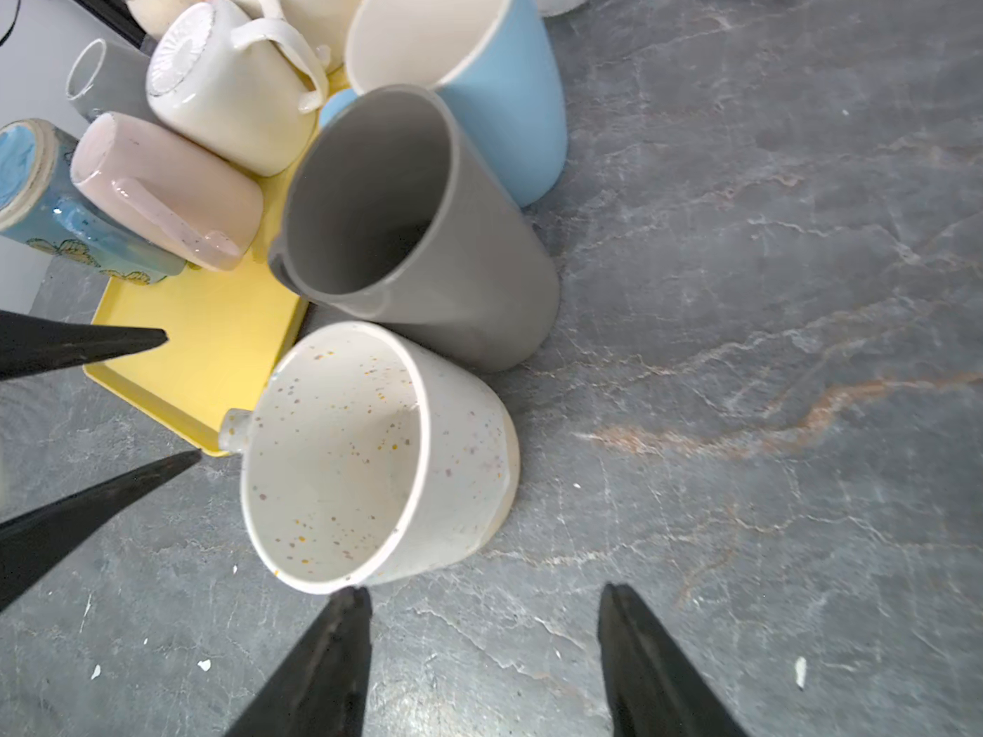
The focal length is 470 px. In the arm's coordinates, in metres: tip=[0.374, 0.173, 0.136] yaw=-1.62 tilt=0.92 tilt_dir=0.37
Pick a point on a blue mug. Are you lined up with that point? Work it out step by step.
Blue mug: pixel (445, 30)
Going straight down, the gripper lands at: (618, 560)
Offset right in the picture: about -0.037 m
Offset up in the picture: about 0.211 m
Picture right, in the arm's axes = (cos(yaw), sin(yaw)) = (cos(-1.62), sin(-1.62)) = (-0.049, -0.999)
Picture up, in the arm's axes = (-sin(yaw), cos(yaw)) = (0.999, -0.049)
Move = offset right * picture right + offset up * picture up = -0.037 * (-0.049, -0.999) + 0.211 * (0.999, -0.049) = (0.213, 0.027) m
New position = tip + move = (0.374, 0.173) + (0.213, 0.027) = (0.587, 0.200) m
Distance to move = sqrt(0.213^2 + 0.027^2) = 0.215 m
Lined up (within 0.02 m)? 0.215 >= 0.02, so no
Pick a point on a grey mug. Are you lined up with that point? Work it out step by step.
Grey mug: pixel (431, 249)
Going straight down, the gripper lands at: (618, 560)
Offset right in the picture: about -0.025 m
Offset up in the picture: about 0.091 m
Picture right, in the arm's axes = (cos(yaw), sin(yaw)) = (cos(-1.62), sin(-1.62)) = (-0.049, -0.999)
Picture up, in the arm's axes = (-sin(yaw), cos(yaw)) = (0.999, -0.049)
Move = offset right * picture right + offset up * picture up = -0.025 * (-0.049, -0.999) + 0.091 * (0.999, -0.049) = (0.092, 0.021) m
New position = tip + move = (0.374, 0.173) + (0.092, 0.021) = (0.466, 0.194) m
Distance to move = sqrt(0.092^2 + 0.021^2) = 0.094 m
Lined up (within 0.02 m)? 0.094 >= 0.02, so no
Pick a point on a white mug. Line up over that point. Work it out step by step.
White mug: pixel (229, 94)
Going straight down, the gripper lands at: (618, 560)
Offset right in the picture: about -0.219 m
Offset up in the picture: about 0.274 m
Picture right, in the arm's axes = (cos(yaw), sin(yaw)) = (cos(-1.62), sin(-1.62)) = (-0.049, -0.999)
Picture up, in the arm's axes = (-sin(yaw), cos(yaw)) = (0.999, -0.049)
Move = offset right * picture right + offset up * picture up = -0.219 * (-0.049, -0.999) + 0.274 * (0.999, -0.049) = (0.284, 0.205) m
New position = tip + move = (0.374, 0.173) + (0.284, 0.205) = (0.658, 0.378) m
Distance to move = sqrt(0.284^2 + 0.205^2) = 0.350 m
Lined up before moving (within 0.02 m)? 0.350 >= 0.02, so no
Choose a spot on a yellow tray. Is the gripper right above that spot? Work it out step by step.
Yellow tray: pixel (229, 317)
Going straight down, the gripper lands at: (618, 560)
Offset right in the picture: about -0.283 m
Offset up in the picture: about 0.156 m
Picture right, in the arm's axes = (cos(yaw), sin(yaw)) = (cos(-1.62), sin(-1.62)) = (-0.049, -0.999)
Picture up, in the arm's axes = (-sin(yaw), cos(yaw)) = (0.999, -0.049)
Move = offset right * picture right + offset up * picture up = -0.283 * (-0.049, -0.999) + 0.156 * (0.999, -0.049) = (0.170, 0.275) m
New position = tip + move = (0.374, 0.173) + (0.170, 0.275) = (0.544, 0.448) m
Distance to move = sqrt(0.170^2 + 0.275^2) = 0.323 m
Lined up (within 0.02 m)? 0.323 >= 0.02, so no
